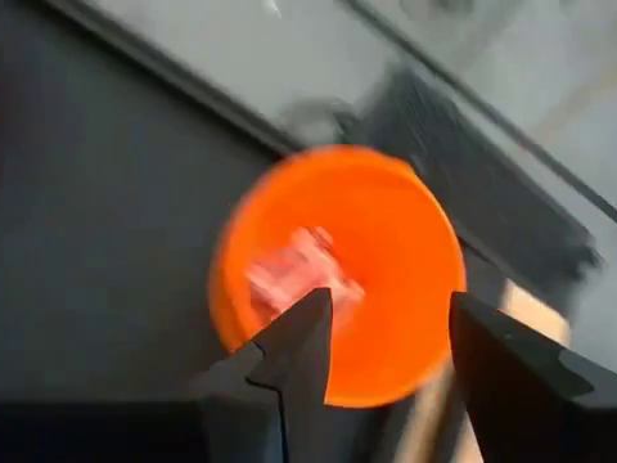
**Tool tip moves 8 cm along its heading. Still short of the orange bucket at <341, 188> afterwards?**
yes

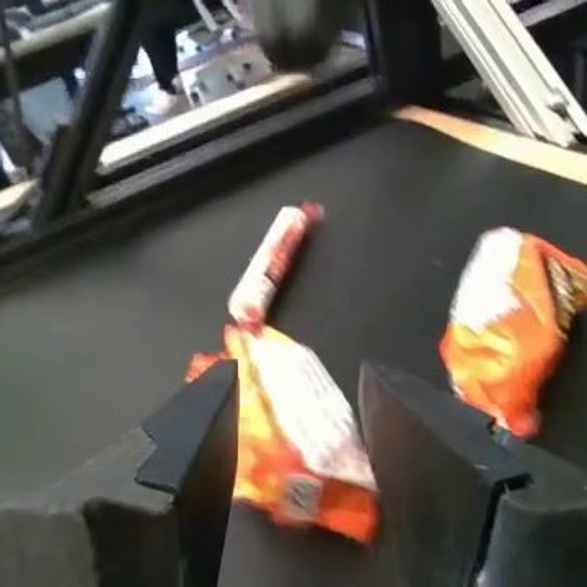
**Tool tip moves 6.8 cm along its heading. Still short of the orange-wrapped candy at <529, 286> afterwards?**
no

